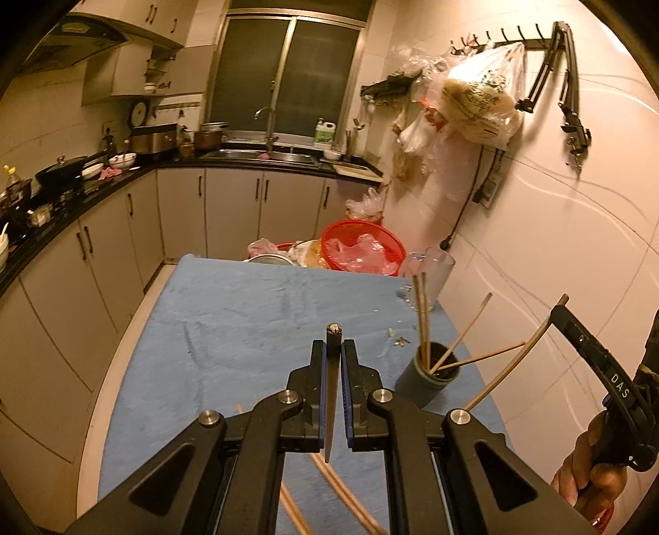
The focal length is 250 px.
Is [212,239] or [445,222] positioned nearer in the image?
[445,222]

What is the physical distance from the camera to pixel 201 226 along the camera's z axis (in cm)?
149.2

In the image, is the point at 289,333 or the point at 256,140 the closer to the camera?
the point at 289,333

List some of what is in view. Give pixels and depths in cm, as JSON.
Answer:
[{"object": "blue-covered table", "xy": [231, 321], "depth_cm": 45.9}, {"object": "red basket", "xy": [363, 247], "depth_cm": 88.4}]

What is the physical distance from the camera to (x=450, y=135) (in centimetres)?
60.0

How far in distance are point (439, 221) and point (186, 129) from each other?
6.162 ft

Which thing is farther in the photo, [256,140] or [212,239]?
[256,140]

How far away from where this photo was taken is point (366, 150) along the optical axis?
1.631 metres

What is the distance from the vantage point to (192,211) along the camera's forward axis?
1.416m

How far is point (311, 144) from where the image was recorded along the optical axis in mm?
1780

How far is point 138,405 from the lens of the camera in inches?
10.56

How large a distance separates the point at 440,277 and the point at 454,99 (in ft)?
1.505

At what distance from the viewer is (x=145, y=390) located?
0.292 m

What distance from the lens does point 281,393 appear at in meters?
0.080

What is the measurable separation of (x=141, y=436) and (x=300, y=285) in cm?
46.4

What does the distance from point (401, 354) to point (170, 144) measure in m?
1.647

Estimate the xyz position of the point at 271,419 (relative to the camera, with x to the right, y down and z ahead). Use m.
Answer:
(-0.018, 0.042, 0.068)

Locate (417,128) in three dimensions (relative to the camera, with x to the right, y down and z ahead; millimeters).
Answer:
(361, -633, 851)
